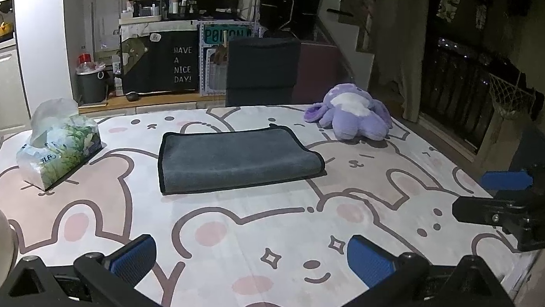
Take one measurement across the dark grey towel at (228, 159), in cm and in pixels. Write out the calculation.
Real size ≈ 29.8 cm
Edge pixels: (158, 164), (316, 153)
Size in pixels = √((316 - 158)² + (164 - 153)²) = 158 px
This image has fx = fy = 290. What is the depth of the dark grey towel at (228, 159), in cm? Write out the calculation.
Depth = focal length · real size / size in pixels = 290 · 29.8 / 158 = 54.7 cm
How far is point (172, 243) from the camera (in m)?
0.383
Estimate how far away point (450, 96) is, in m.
2.431
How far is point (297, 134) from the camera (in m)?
0.681
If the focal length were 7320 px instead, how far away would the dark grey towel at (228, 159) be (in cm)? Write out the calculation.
Depth = focal length · real size / size in pixels = 7320 · 29.8 / 158 = 1380.6 cm
